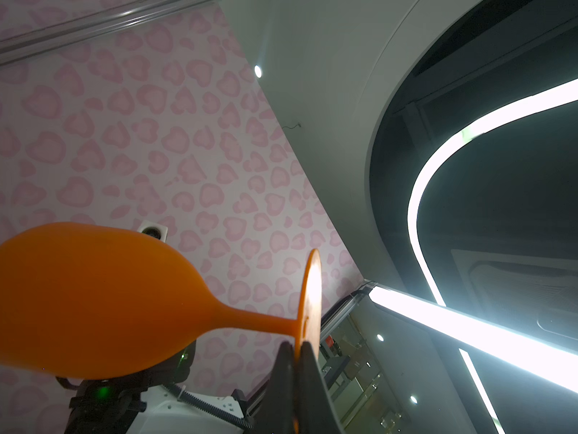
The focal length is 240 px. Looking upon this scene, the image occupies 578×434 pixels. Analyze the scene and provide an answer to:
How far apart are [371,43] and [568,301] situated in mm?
1972

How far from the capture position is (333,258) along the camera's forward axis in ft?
2.918

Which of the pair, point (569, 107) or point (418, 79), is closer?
point (569, 107)

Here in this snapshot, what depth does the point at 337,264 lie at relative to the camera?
896 mm

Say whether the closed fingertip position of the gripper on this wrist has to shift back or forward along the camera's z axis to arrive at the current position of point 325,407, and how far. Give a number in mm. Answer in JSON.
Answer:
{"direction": "back", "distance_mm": 32}

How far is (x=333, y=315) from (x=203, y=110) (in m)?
0.749

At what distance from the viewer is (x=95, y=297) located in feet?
0.302

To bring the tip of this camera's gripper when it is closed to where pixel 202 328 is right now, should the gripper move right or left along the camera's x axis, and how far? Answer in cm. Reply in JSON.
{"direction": "left", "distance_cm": 3.8}

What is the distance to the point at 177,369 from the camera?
0.326m

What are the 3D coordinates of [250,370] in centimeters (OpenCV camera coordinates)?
(-11.9, 44.8, 76.1)

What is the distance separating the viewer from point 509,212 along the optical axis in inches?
67.50

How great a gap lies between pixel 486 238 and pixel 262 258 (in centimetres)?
187.8

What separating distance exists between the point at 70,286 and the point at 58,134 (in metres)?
0.715

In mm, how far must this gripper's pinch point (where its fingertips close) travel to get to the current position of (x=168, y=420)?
353

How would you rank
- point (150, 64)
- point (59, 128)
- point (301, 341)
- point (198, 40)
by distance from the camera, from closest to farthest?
1. point (301, 341)
2. point (59, 128)
3. point (150, 64)
4. point (198, 40)

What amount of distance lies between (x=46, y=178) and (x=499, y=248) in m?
2.401

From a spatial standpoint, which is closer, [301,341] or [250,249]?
[301,341]

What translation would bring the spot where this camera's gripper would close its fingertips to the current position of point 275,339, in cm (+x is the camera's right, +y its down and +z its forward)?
(-4.5, 32.4, 70.1)

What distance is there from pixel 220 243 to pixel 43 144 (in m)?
0.465

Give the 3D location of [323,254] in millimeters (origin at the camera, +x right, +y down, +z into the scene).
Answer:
(125, 127, 877)

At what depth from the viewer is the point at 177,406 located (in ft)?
1.144

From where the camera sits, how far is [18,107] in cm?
56.2

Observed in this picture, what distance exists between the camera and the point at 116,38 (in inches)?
24.91

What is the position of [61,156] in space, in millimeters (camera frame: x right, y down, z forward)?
(-545, -137, 594)

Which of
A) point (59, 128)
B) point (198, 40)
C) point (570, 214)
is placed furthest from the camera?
point (570, 214)

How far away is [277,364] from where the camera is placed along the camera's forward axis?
79 mm
